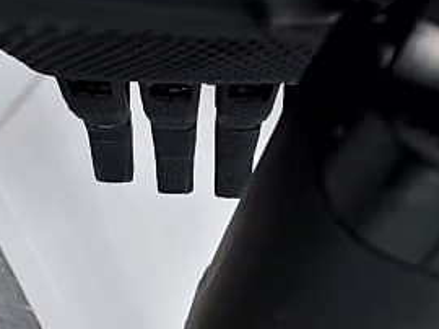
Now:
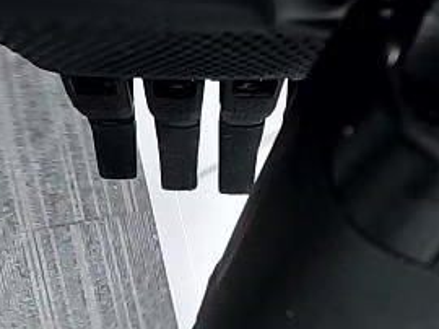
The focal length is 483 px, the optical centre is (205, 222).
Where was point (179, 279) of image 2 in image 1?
[12, 242]
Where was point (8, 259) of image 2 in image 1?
out of view
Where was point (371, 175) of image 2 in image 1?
on the gripper
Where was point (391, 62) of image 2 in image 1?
on the gripper
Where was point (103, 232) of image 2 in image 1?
out of view
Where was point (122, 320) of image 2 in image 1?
out of view
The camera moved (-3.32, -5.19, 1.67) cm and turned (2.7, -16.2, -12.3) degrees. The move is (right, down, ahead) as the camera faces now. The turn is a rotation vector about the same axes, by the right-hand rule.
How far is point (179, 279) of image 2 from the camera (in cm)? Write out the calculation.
Match in image 1: (12, 242)
Lens distortion: small
Without the rotation = (12, 242) rotated by (-2.7, 16.2, 12.3) degrees = (155, 238)
Parallax in y = 238 - 279 = -41 px
Pixels from centre = 238 - 222 = 16 px
Depth = (focal length * move down - pixels from centre * move ahead) / parallax = (483 * (-5.19) - 16 * 1.67) / (-41) = (-2506.77 - 26.72) / (-41) = -2533.49 / (-41) = 61.8 cm
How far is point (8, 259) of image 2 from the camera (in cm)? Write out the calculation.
Match in image 1: out of view, so can't triangulate
Depth ~ 58.0 cm
